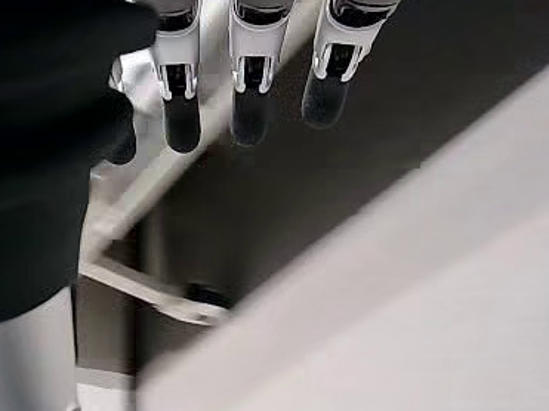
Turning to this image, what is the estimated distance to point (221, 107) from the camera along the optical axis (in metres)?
0.672

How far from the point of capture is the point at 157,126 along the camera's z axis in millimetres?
678

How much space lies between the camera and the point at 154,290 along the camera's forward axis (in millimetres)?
911

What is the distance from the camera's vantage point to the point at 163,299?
0.935 meters

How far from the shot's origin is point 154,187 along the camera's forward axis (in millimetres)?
739

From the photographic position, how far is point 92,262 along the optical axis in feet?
2.796
